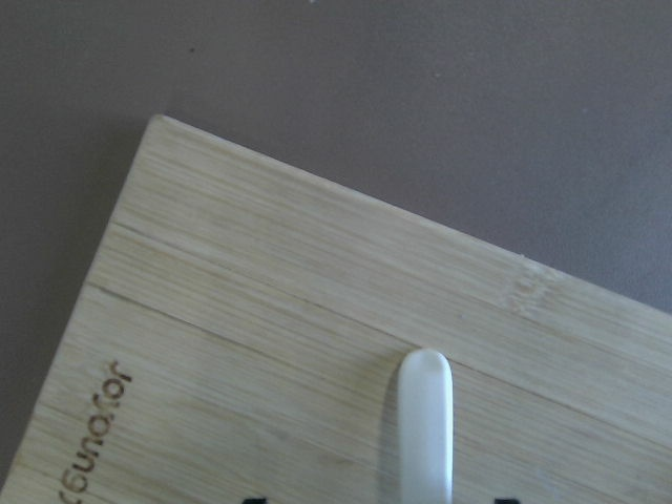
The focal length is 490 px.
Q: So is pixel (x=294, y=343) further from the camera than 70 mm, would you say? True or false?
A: True
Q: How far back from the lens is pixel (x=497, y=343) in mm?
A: 164 mm
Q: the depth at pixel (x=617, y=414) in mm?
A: 164 mm
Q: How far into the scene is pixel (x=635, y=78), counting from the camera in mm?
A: 181 mm
